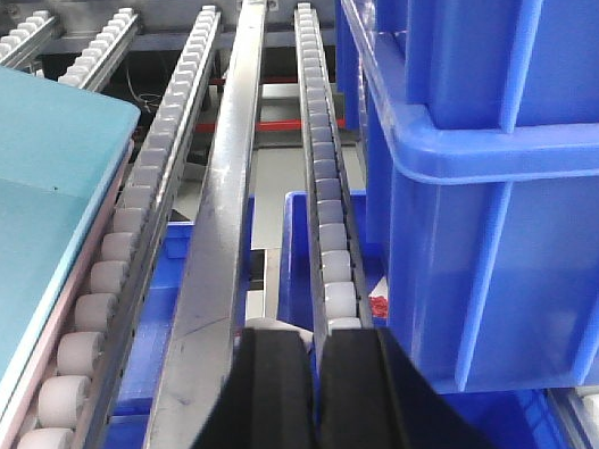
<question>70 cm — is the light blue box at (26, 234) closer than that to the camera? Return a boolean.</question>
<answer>True</answer>
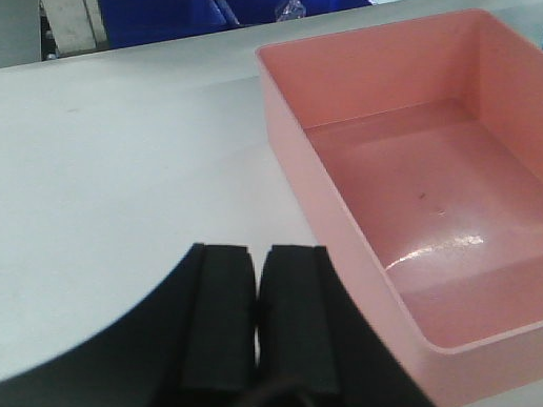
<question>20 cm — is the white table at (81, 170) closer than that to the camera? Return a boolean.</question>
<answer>False</answer>
